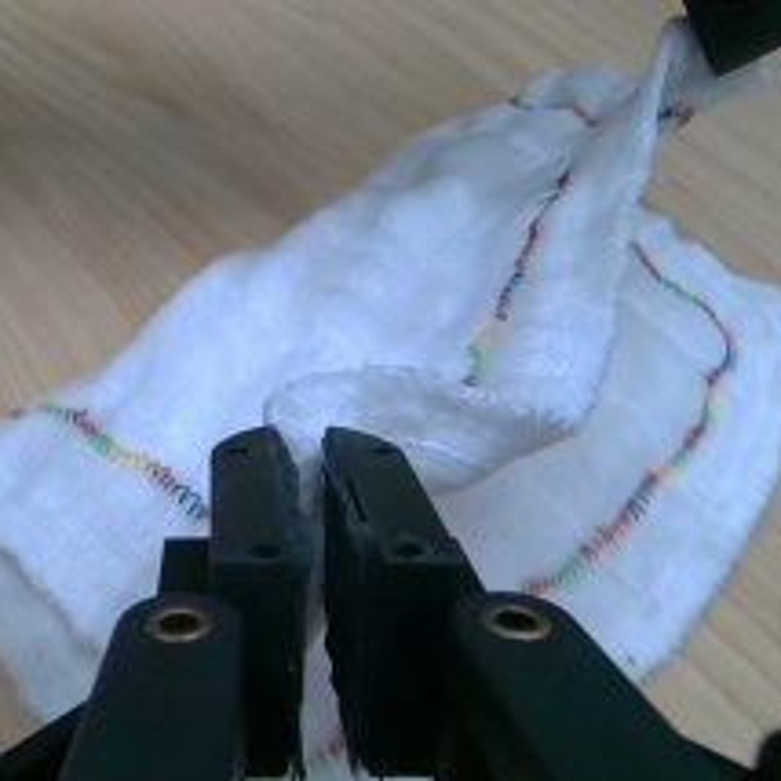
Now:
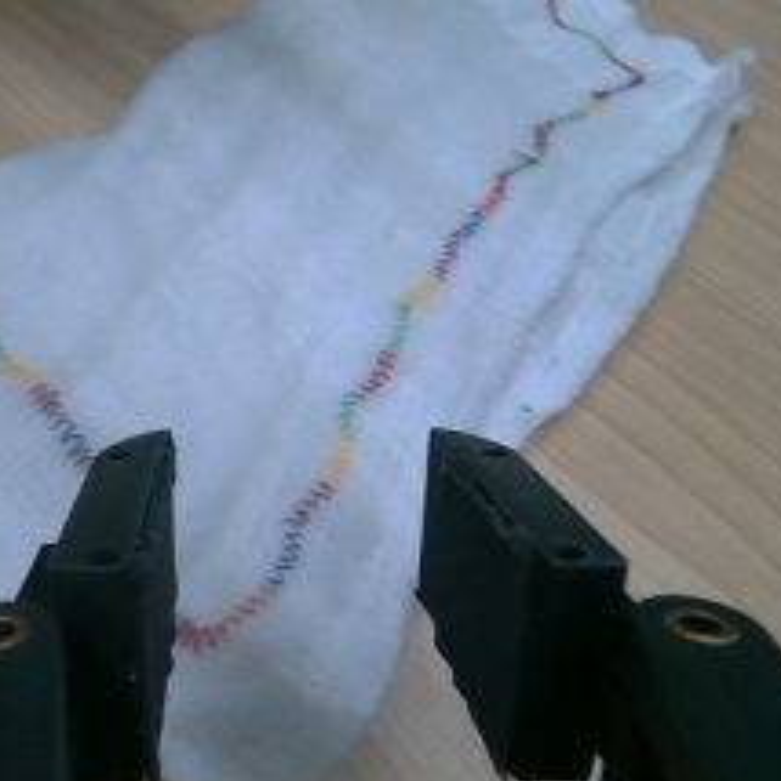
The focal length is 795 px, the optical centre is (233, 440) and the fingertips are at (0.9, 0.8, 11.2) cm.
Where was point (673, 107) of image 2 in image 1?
[758, 349]
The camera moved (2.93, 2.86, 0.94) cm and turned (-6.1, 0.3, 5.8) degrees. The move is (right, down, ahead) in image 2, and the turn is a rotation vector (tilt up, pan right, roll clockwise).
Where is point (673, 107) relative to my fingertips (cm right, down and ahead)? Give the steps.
Same point in image 1: (758, 349)
Lens distortion: small
Without the rotation = (758, 349) rotated by (6.1, -0.3, -5.8) degrees = (747, 209)
Shift in y = 209 - 107 = 102 px
Pixels from centre = 209 - 440 = -231 px
Depth = (focal length × move down - pixels from centre × move ahead) / shift = (795 × 2.86 - (-231) × 0.94) / 102 = (2273.7 - (-217.14)) / 102 = 2490.84 / 102 = 24.4 cm
Right of the camera = (x - centre x) × depth / focal length = (673 - 233) × 24.4 / 795 = 13.5 cm
Down from the camera = (y - centre y) × depth / focal length = (107 - 440) × 24.4 / 795 = -10.2 cm
From the fingertips = (right, down, depth) - fingertips = (13.5, -10.2, 24.4) - (0.9, 0.8, 11.2) = (12.6, -11.0, 13.2) cm
Between the fingers? no
